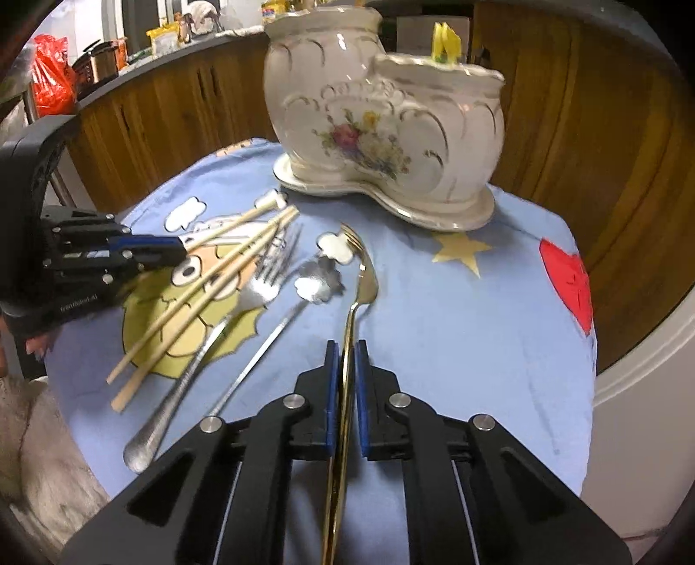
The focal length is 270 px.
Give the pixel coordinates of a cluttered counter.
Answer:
(108, 57)

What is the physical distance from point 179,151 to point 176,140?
64 mm

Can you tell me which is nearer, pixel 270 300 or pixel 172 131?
pixel 270 300

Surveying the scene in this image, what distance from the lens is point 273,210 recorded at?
21.0 centimetres

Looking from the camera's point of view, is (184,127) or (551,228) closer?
(551,228)

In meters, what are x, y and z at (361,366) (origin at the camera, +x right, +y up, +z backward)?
(0.006, -0.031, -0.097)

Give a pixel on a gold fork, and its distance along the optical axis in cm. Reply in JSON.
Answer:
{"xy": [362, 278], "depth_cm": 15.9}

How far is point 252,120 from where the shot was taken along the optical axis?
1089 mm

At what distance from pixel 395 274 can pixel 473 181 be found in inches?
2.99

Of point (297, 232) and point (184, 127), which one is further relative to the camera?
point (184, 127)

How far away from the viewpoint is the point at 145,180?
1.01 meters

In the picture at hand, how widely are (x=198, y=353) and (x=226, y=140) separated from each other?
4.382 feet

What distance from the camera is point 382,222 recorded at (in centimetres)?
19.1

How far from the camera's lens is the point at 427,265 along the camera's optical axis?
6.47 inches

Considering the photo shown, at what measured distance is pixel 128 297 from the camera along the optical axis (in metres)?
0.16

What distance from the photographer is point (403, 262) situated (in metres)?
0.17

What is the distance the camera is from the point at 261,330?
140 mm

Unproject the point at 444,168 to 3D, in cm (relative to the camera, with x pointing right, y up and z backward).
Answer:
(5.5, 6.4, -13.0)

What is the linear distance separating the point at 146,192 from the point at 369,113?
4.791 ft

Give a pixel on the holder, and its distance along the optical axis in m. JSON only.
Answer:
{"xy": [386, 126], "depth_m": 0.130}
